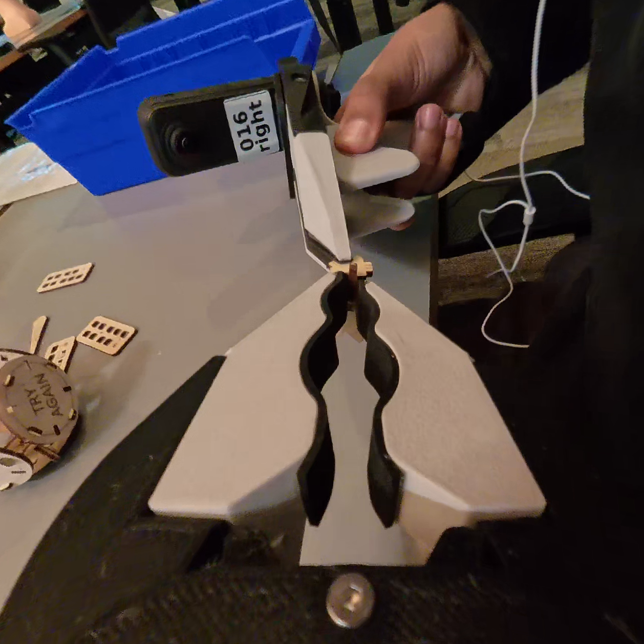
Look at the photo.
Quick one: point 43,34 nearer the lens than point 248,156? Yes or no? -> no
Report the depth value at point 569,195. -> about 0.326m
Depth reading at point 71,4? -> about 2.518m
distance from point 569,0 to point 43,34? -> about 2.497m
